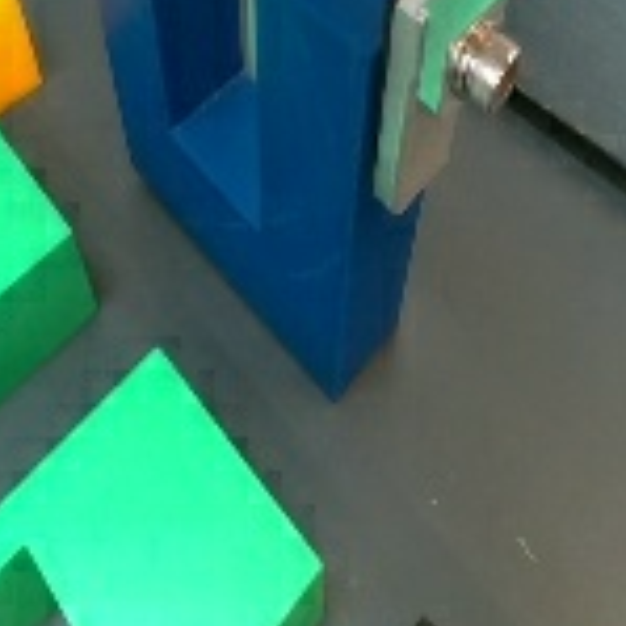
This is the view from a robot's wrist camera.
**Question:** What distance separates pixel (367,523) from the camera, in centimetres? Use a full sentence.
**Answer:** Pixel (367,523) appears at a camera distance of 18 centimetres.

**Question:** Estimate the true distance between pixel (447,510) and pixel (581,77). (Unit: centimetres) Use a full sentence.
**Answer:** The Euclidean distance from pixel (447,510) to pixel (581,77) measures 13 centimetres.

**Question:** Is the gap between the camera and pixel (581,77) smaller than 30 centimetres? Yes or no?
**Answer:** Yes

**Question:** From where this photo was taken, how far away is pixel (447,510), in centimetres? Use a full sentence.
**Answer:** In this image, the depth of pixel (447,510) is roughly 18 centimetres.

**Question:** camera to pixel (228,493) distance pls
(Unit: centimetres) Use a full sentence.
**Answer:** The distance between the lens and pixel (228,493) is 15 centimetres.

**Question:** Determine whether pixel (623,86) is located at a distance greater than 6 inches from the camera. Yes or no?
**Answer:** Yes

